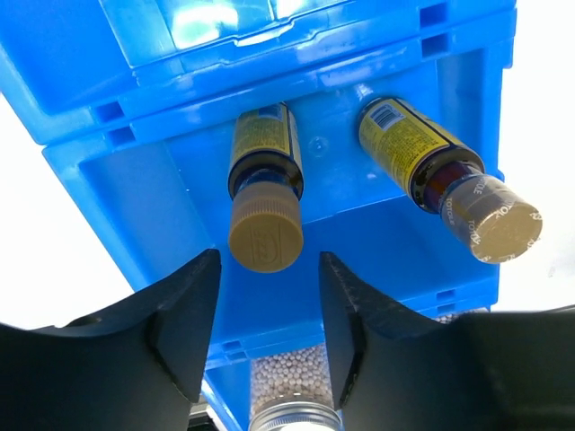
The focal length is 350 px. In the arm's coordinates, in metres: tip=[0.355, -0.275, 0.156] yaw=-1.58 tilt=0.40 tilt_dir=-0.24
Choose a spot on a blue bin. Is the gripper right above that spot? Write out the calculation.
Blue bin: at (132, 111)
Where the gripper would land: (268, 258)
Offset right in the image ≈ -0.054 m
Offset up in the image ≈ 0.057 m
Image right, in the arm's axes = (cos(yaw), sin(yaw)) = (cos(-1.58), sin(-1.58)) = (-0.009, -1.000)
Image up, in the arm's axes = (-sin(yaw), cos(yaw)) = (1.000, -0.009)
Move = offset right × image right + offset up × image up = -0.054 × (-0.009, -1.000) + 0.057 × (1.000, -0.009) = (0.057, 0.053) m
Goal = tip + move = (0.355, -0.275) + (0.057, 0.053) = (0.412, -0.222) m
Length of the move = √(0.057² + 0.053²) = 0.078 m
Lined up (within 0.02 m)? 0.078 ≥ 0.02, so no
